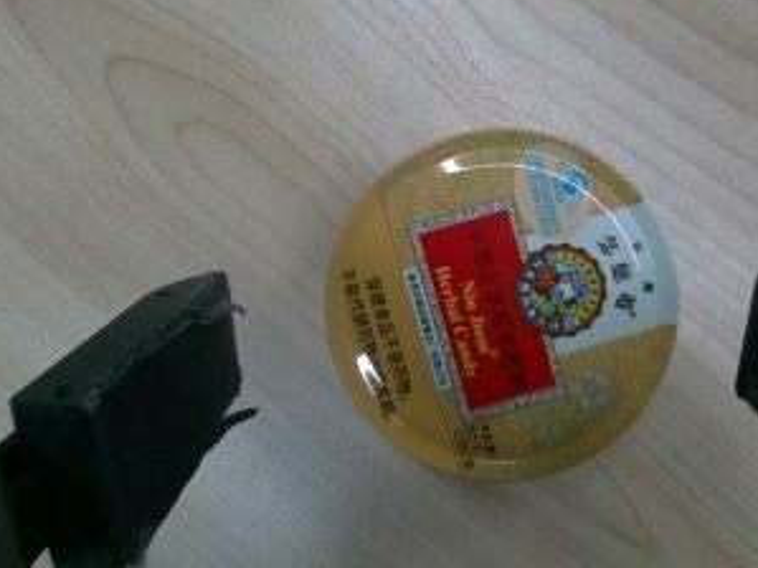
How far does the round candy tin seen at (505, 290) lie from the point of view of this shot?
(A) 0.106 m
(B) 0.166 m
A
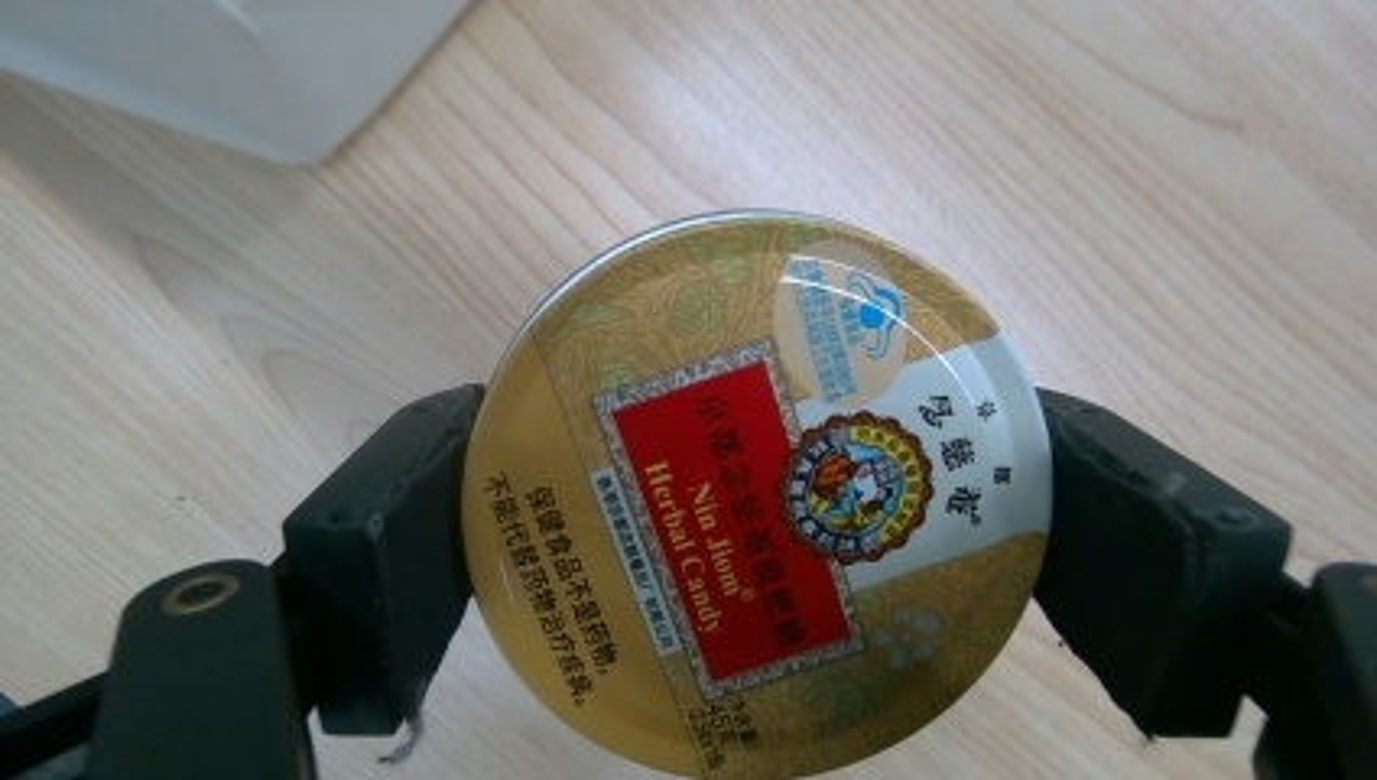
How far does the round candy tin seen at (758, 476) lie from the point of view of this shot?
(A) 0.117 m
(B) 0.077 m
B
